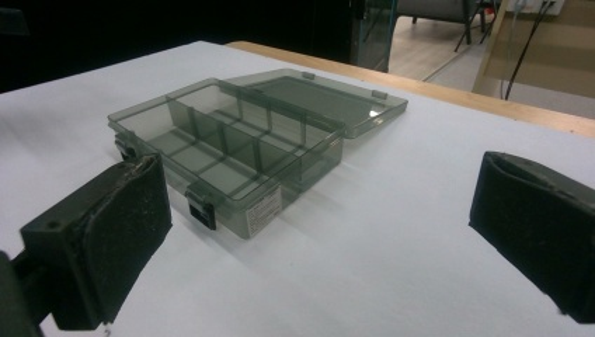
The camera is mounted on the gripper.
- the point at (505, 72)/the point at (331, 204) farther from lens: The point at (505, 72).
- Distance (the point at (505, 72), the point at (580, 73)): 0.241 m.
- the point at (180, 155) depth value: 0.314 m.
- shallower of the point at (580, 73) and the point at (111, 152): The point at (111, 152).
